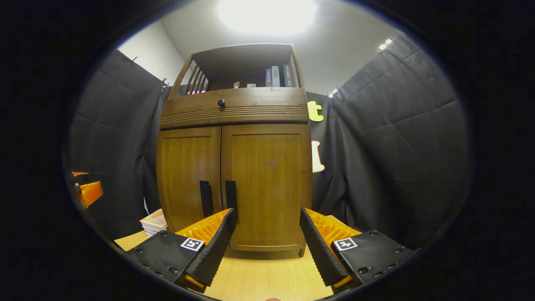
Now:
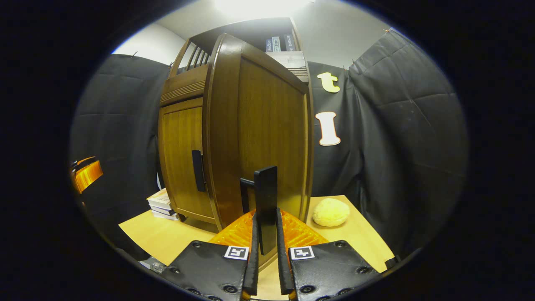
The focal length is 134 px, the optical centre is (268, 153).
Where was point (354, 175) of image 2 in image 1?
[339, 197]
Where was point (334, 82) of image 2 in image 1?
[318, 110]
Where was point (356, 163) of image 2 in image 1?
[340, 186]
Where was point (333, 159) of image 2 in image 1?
[318, 185]
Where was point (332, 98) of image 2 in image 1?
[317, 127]
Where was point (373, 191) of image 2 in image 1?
[359, 209]
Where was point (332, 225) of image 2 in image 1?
hidden
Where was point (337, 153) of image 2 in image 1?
[322, 179]
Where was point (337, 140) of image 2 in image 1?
[322, 167]
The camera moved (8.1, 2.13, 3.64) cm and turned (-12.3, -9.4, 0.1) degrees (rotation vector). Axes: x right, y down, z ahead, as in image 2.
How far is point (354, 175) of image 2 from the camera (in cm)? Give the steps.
Match in image 1: (339, 197)
Lens distortion: too large to triangulate
Depth ≈ 92.0 cm
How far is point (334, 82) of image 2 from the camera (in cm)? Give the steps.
Match in image 1: (318, 110)
Lens distortion: too large to triangulate
Depth ≈ 98.4 cm
